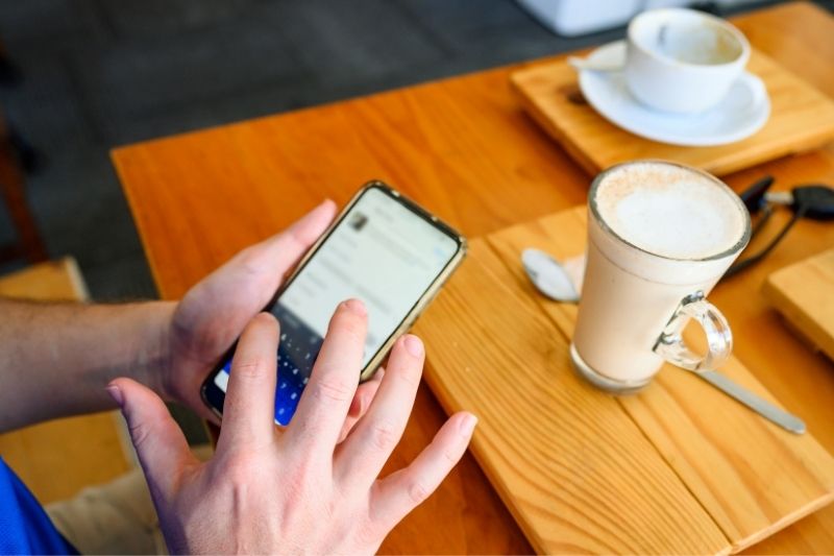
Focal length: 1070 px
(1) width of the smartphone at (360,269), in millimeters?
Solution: about 69 millimeters
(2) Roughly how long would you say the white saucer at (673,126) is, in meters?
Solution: about 0.131 meters
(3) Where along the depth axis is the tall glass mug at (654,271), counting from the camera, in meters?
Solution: about 0.513 meters
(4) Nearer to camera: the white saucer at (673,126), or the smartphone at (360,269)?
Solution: the smartphone
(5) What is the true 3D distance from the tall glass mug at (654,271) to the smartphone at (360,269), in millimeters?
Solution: about 174 millimeters
